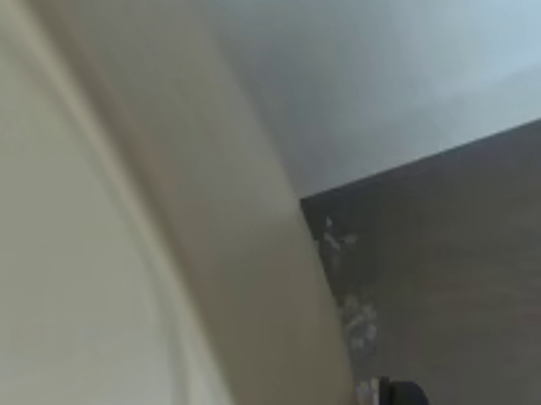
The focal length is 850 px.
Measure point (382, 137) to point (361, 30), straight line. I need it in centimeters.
1.9

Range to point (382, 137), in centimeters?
14.9

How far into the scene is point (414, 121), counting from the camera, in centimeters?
14.5

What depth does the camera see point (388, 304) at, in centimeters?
15.4

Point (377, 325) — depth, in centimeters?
15.6

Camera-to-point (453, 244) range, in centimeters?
14.6

